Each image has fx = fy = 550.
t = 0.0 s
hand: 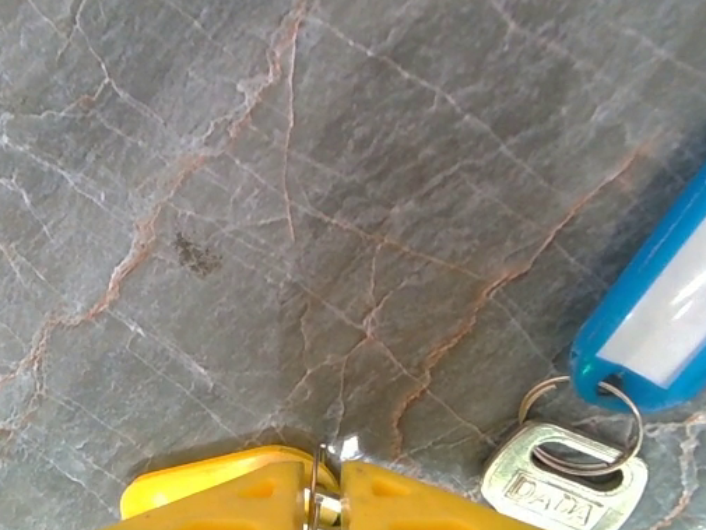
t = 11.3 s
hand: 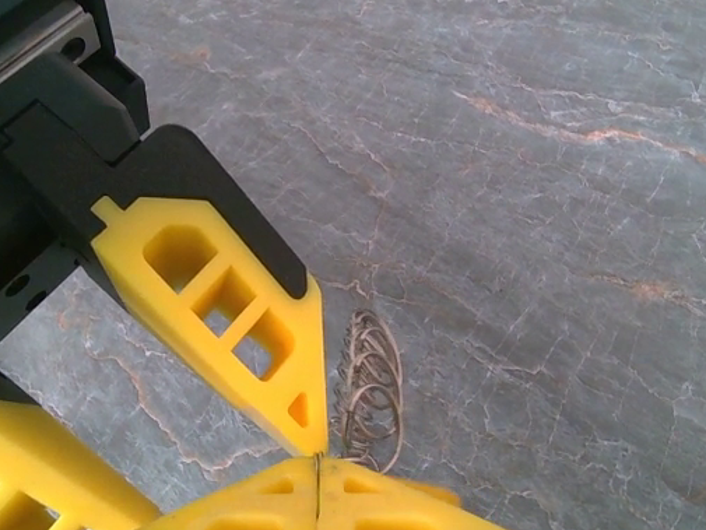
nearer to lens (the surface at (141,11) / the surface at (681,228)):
surface at (681,228)
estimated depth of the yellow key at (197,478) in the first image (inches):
4
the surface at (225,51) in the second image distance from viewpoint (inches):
18
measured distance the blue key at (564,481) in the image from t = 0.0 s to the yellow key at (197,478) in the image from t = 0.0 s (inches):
3
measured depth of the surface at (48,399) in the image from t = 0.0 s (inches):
4
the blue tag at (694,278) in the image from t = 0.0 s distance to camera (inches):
3
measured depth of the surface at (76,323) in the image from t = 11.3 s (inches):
12
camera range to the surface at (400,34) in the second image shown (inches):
17
